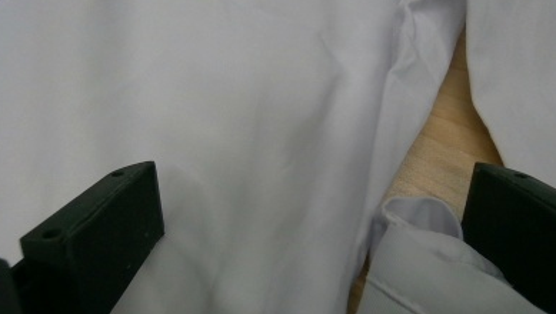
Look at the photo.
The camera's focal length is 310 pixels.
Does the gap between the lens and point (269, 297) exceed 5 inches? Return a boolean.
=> false
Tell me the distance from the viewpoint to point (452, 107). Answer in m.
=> Roughly 0.116 metres from the viewpoint.
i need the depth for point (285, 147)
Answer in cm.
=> The depth is 10.8 centimetres.
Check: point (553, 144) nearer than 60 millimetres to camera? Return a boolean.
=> false
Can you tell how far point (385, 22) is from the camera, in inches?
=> The depth is 5.2 inches.
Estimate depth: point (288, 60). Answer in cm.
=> 12.4 centimetres.
